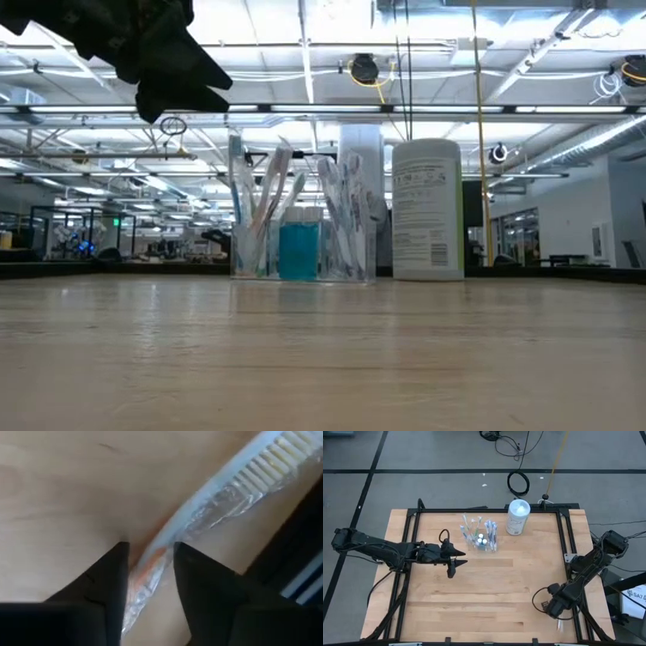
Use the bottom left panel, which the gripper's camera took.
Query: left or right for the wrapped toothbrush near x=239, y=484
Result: Right
